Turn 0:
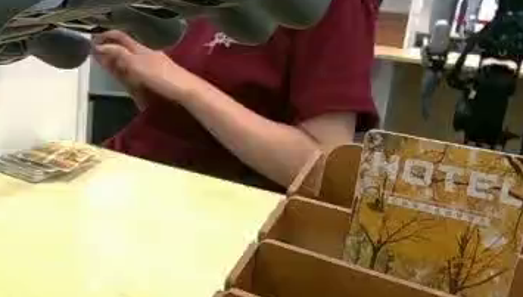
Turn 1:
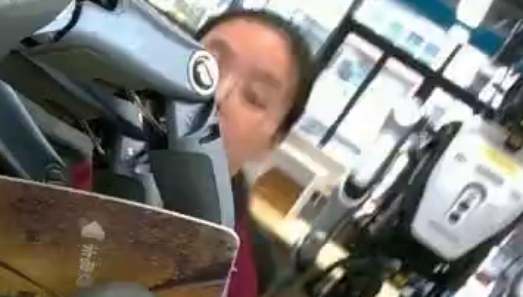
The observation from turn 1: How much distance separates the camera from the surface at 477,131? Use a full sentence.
From the lens, the surface at 477,131 is about 182.9 cm away.
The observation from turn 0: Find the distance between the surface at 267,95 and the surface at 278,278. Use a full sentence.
The direct distance between the surface at 267,95 and the surface at 278,278 works out to 64.7 cm.
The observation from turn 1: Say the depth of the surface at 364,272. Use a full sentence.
The camera is separated from the surface at 364,272 by 196.6 cm.
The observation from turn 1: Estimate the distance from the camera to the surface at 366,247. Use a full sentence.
Seen from the camera, the surface at 366,247 lies at a depth of 202.0 cm.
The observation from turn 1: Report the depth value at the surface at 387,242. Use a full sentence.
The depth at the surface at 387,242 is 195.0 cm.
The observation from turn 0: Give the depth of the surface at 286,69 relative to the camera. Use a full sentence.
Relative to the camera, the surface at 286,69 sits at a depth of 84.5 cm.
